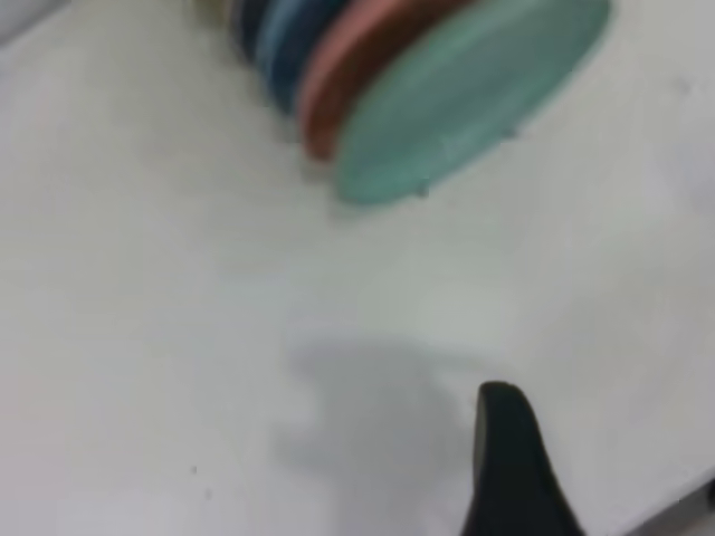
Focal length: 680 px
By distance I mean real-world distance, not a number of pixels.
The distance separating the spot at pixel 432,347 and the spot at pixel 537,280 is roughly 9.6 centimeters.
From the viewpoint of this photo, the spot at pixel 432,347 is 52.5 centimeters away.
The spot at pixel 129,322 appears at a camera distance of 53.7 centimeters.
